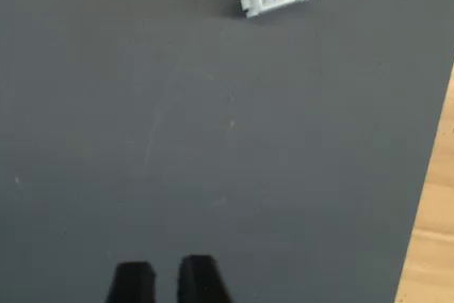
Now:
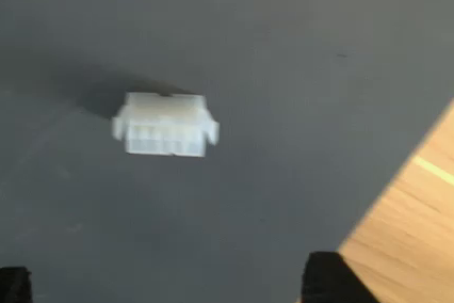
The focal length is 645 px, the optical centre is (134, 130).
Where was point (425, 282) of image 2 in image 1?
out of view
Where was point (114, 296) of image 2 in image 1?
[282, 178]
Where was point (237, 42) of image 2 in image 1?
out of view
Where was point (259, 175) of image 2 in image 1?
[366, 22]
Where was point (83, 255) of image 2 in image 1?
[245, 147]
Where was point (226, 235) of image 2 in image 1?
[358, 86]
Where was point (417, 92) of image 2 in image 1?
out of view
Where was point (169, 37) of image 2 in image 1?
out of view
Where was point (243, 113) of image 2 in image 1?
out of view
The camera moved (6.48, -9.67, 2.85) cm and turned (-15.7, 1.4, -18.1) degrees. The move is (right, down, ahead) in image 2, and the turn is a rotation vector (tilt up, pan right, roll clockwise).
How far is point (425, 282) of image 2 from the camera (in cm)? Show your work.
Match in image 1: out of view, so can't triangulate
Depth ≈ 23.2 cm
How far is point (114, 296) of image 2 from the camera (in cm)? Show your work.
Match in image 1: (282, 178)
Lens distortion: small
Corrected for the turn = (282, 178) rotated by (15.7, -1.4, 18.1) degrees = (272, 44)
Shift in y = 44 - 296 = -252 px
Pixels from centre = 44 - 130 = -86 px
Depth = (focal length × move down - pixels from centre × move ahead) / shift = (645 × (-9.67) - (-86) × 2.85) / (-252) = (-6237.15 - (-245.1)) / (-252) = -5992.05 / (-252) = 23.8 cm
